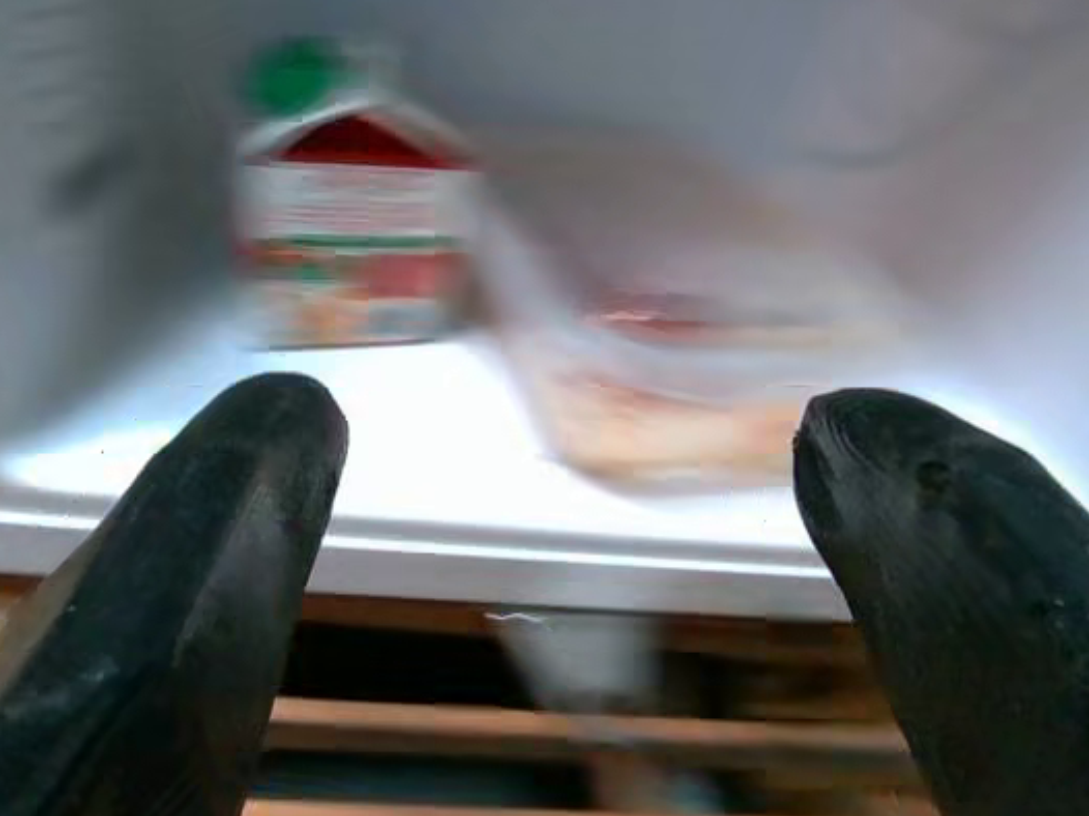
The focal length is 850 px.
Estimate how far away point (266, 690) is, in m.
0.076
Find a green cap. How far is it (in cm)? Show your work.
Location: (297, 73)
Edges: (244, 92), (346, 58)
Apparent size = sqrt((346 - 244)**2 + (92 - 58)**2) = 108 px
True size ~ 3.6 cm
Distance = focal length * true size / apparent size = 850 * 3.6 / 108 = 28.3 cm
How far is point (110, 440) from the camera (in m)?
0.259
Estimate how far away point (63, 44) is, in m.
0.250
